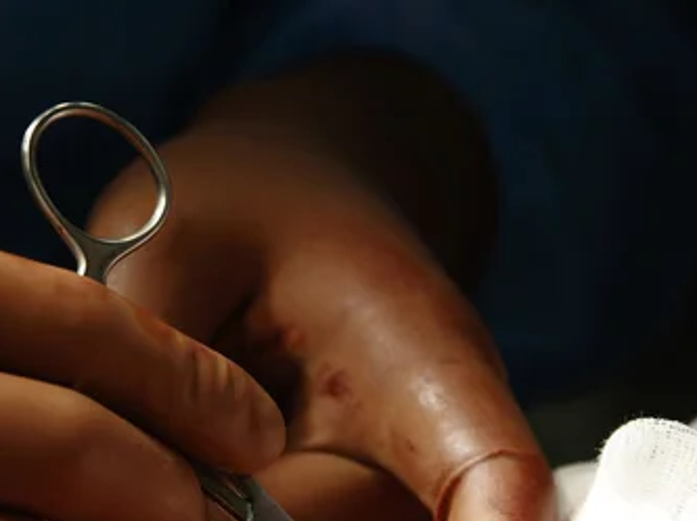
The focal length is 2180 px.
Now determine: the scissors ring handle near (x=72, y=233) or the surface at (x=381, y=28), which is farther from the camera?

the surface at (x=381, y=28)

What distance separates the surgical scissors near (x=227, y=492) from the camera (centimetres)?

around 38.9 centimetres

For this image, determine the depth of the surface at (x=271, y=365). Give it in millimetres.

around 483 millimetres

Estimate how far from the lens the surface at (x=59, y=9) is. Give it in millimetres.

around 530 millimetres

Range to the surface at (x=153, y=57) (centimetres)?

around 56.0 centimetres

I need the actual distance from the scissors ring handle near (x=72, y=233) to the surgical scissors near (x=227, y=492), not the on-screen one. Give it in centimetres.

around 5.5 centimetres

